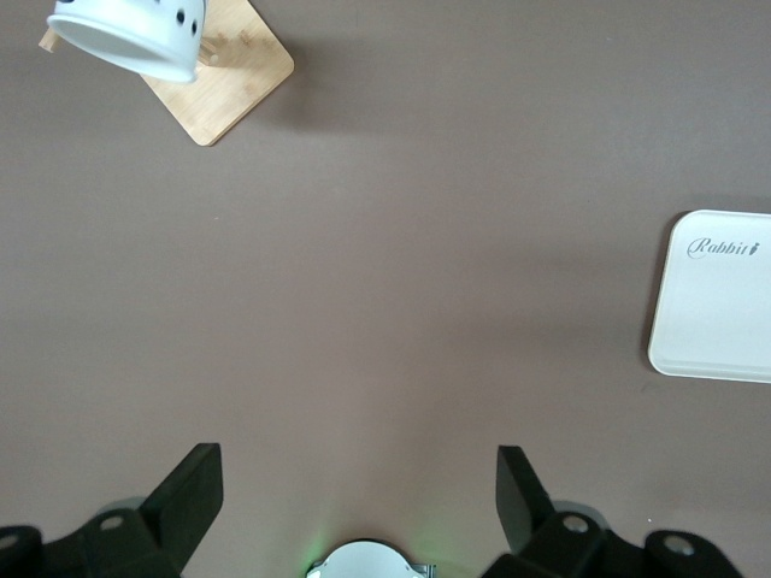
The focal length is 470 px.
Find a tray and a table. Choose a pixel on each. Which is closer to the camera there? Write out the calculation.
Tray: pixel (717, 295), depth ≈ 60.5 cm
Table: pixel (359, 494), depth ≈ 69.6 cm
Comparison: 60.5 < 69.6
Closer to the camera: tray
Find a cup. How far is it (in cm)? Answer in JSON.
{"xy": [127, 37], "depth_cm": 30.6}
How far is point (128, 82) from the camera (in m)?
0.58
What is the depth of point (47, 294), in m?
0.65
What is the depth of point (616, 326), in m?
0.62
